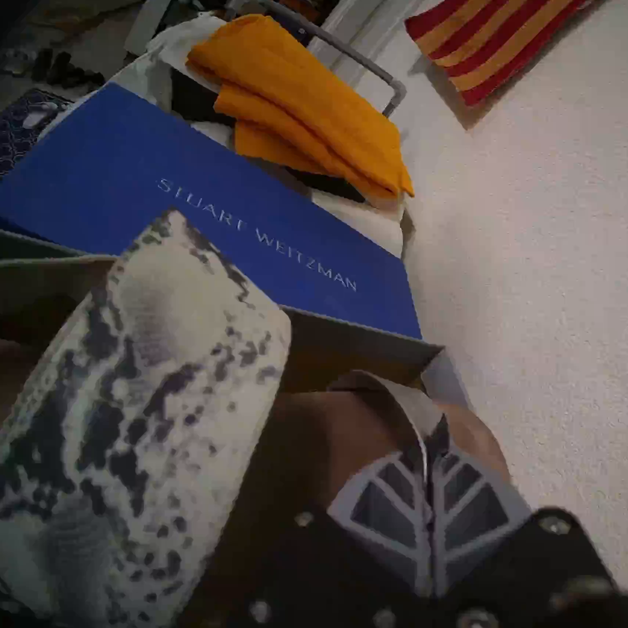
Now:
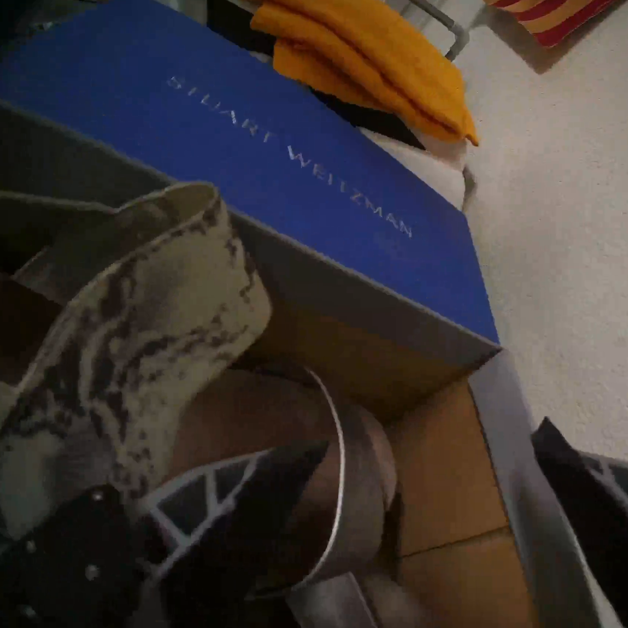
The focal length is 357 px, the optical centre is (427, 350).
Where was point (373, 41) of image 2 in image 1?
[319, 118]
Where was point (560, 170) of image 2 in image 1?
[480, 219]
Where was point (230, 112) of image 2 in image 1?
[209, 207]
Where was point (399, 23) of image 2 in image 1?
[341, 91]
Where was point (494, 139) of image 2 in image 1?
[427, 189]
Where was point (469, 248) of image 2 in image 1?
[406, 291]
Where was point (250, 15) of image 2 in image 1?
[213, 95]
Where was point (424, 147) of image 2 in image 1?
[367, 202]
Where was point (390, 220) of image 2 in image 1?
[338, 279]
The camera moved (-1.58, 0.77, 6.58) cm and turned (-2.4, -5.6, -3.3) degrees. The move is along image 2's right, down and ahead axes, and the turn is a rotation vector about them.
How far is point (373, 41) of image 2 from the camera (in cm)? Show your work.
In image 1: (319, 118)
Lens distortion: too large to triangulate
Depth by eye ≈ 25.9 cm
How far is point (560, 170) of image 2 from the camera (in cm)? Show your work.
In image 1: (480, 219)
Lens distortion: too large to triangulate
Depth by eye ≈ 31.5 cm
